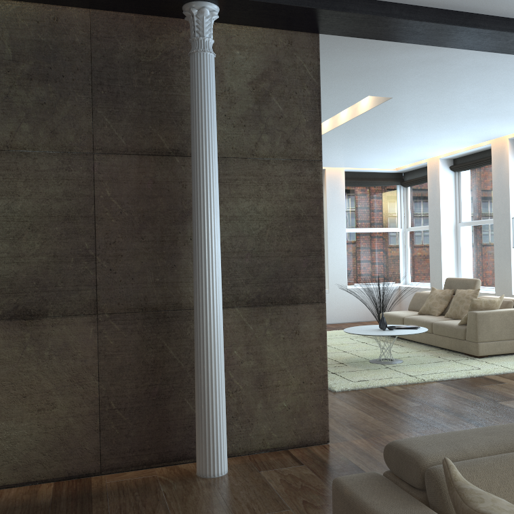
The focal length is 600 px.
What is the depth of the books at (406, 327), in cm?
744.5
